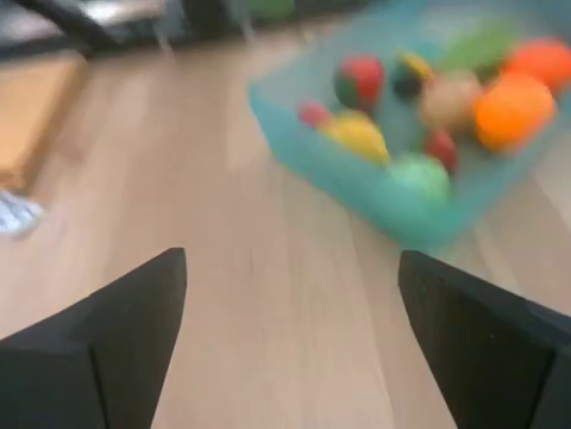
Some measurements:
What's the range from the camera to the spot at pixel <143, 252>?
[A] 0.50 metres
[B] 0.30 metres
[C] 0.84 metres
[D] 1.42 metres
[B] 0.30 metres
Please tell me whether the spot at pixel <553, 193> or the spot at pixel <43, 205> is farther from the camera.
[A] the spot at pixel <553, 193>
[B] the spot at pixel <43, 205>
[B] the spot at pixel <43, 205>
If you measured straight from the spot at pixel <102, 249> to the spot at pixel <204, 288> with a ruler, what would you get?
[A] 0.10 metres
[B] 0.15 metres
[A] 0.10 metres
